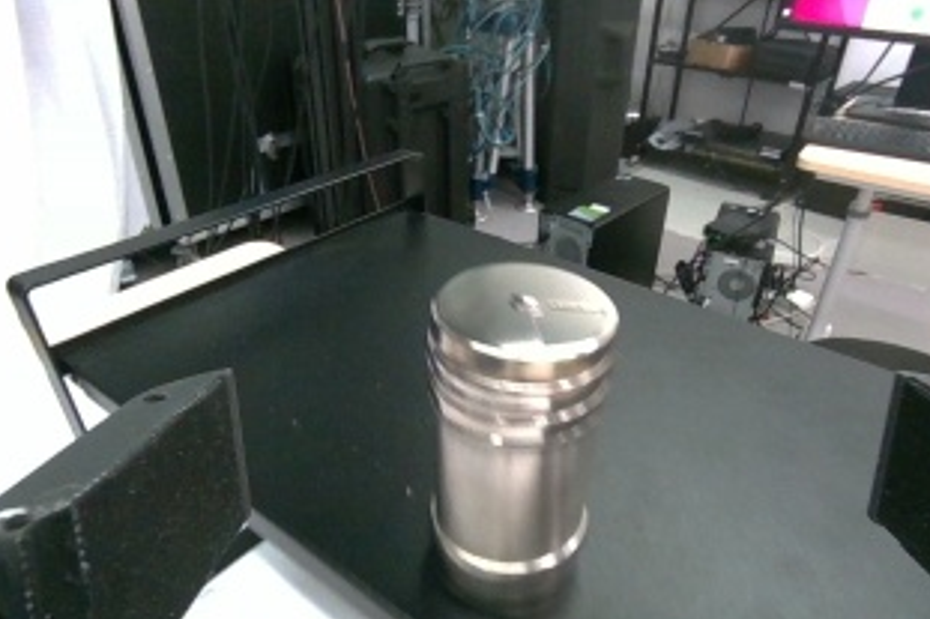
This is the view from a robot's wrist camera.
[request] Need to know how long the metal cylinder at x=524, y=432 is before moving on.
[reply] Approximately 8.9 cm
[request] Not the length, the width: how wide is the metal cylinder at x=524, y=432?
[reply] Approximately 3.4 cm
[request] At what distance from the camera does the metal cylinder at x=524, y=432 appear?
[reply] Approximately 13.6 cm
